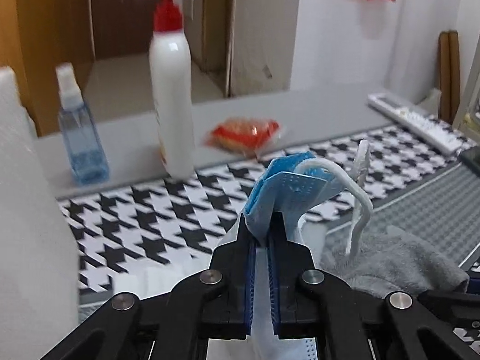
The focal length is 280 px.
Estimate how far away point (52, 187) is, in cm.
25.4
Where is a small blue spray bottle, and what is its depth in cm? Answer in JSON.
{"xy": [80, 135], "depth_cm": 24.4}
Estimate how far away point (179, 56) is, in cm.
23.0
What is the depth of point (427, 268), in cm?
13.6
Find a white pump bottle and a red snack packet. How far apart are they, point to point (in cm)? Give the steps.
White pump bottle: pixel (171, 98), depth ~ 24.0 cm
Red snack packet: pixel (246, 133), depth ~ 33.4 cm
Difference across the image ~ 6.8 cm
Depth difference = 33.4 - 24.0 = 9.4 cm
Distance = sqrt(difference across the image**2 + depth difference**2) = sqrt(6.8**2 + 9.4**2) = 11.6 cm
